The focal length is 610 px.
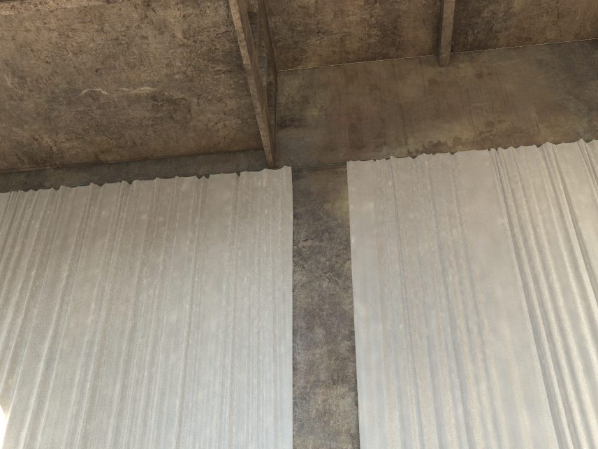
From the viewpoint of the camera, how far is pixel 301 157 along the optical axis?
11474 millimetres

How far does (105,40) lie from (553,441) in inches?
343

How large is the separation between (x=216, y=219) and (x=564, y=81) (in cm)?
706

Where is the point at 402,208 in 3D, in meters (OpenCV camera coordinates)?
(1.72, -0.27, 10.23)

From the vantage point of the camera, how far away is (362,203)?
1039 cm

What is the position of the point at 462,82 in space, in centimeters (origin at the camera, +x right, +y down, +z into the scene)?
(316, -273, 1219)

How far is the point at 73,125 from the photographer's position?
1129 cm

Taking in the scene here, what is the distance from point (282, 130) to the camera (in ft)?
39.3

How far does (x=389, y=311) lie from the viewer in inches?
358

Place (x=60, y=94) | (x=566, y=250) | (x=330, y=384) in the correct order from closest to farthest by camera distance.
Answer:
(x=330, y=384) < (x=566, y=250) < (x=60, y=94)

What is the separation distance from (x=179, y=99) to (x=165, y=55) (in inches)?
34.4

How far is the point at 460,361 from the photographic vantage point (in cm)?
834

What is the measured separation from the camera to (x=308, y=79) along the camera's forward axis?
42.0 ft

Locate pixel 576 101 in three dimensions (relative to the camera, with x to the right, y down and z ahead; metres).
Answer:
(5.12, -2.26, 11.48)

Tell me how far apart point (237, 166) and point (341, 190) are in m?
2.05

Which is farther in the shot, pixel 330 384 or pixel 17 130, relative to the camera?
pixel 17 130

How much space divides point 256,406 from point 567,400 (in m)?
4.19

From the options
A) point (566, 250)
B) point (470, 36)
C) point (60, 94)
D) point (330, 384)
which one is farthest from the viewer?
point (470, 36)

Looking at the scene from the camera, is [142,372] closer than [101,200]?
Yes

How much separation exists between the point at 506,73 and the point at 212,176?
236 inches

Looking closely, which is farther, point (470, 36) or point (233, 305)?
point (470, 36)

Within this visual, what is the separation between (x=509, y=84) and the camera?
39.3 ft

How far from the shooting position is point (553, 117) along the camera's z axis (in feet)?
37.1
